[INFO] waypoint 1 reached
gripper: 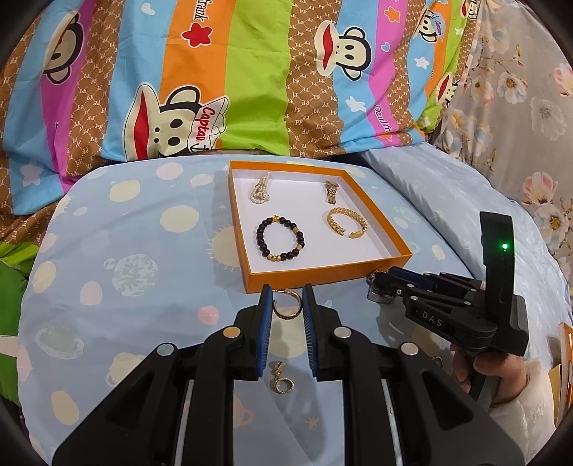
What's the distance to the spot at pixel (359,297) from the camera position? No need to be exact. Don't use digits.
two hundred twenty-four millimetres
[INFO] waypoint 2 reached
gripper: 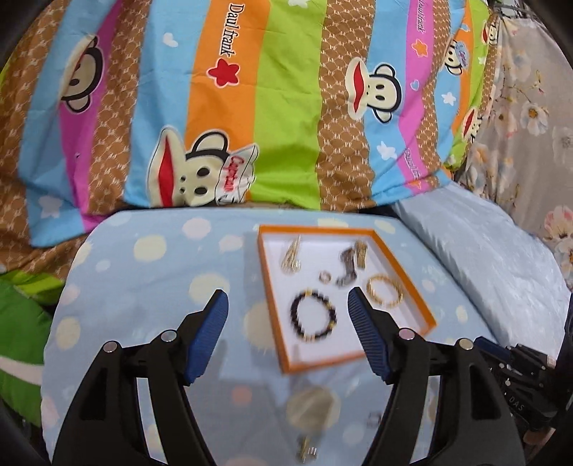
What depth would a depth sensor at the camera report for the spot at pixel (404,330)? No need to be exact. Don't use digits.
seventy-four millimetres
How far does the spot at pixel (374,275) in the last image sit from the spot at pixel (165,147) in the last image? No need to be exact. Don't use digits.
four hundred twelve millimetres
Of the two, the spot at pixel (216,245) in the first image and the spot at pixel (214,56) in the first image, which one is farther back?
the spot at pixel (214,56) in the first image
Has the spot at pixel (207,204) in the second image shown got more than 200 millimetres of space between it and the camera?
yep
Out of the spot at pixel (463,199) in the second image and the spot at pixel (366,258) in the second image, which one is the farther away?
the spot at pixel (463,199) in the second image
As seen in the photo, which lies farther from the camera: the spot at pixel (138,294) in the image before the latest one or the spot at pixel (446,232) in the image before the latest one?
the spot at pixel (446,232) in the image before the latest one
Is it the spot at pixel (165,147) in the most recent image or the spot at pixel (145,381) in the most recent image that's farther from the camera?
the spot at pixel (165,147) in the most recent image
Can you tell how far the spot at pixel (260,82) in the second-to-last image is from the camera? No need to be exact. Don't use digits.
three hundred eighty-six millimetres
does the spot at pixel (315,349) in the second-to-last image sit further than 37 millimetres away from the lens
yep
